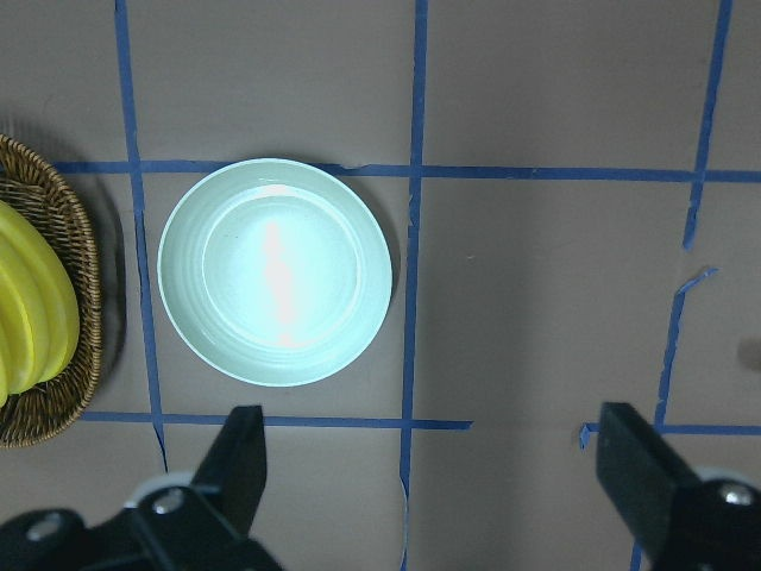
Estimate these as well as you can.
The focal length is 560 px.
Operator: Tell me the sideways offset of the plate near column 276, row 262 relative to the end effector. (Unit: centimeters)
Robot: 12 cm to the left
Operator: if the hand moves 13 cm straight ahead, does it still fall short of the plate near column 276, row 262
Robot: Yes
